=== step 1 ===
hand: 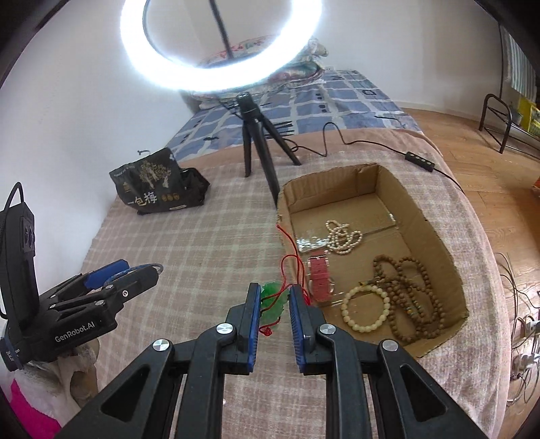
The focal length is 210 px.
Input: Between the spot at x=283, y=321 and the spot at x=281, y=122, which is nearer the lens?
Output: the spot at x=283, y=321
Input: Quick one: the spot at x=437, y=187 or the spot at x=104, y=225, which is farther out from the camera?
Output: the spot at x=104, y=225
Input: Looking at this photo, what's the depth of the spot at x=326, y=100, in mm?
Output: 671 millimeters
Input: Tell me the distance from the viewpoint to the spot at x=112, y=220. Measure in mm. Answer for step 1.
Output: 512 millimeters
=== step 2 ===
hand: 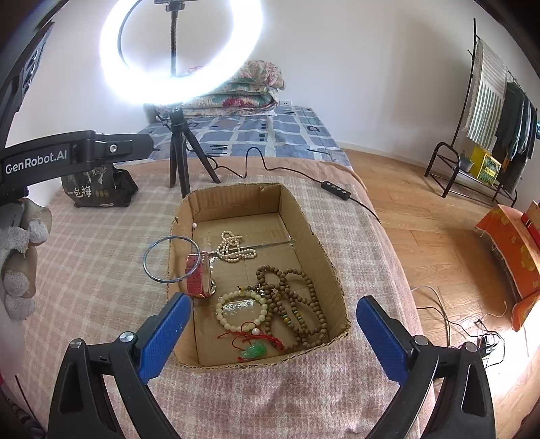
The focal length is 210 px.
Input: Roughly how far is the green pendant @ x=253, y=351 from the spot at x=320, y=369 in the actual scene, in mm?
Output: 80 millimeters
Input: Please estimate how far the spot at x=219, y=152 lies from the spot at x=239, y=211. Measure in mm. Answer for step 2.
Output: 350 millimeters
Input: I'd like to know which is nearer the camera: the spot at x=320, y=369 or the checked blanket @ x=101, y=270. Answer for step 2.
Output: the spot at x=320, y=369
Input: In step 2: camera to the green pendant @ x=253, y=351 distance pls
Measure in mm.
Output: 202 millimeters
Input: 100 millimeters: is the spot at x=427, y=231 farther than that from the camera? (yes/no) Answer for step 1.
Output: yes
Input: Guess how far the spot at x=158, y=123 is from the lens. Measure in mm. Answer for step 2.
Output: 949 millimeters
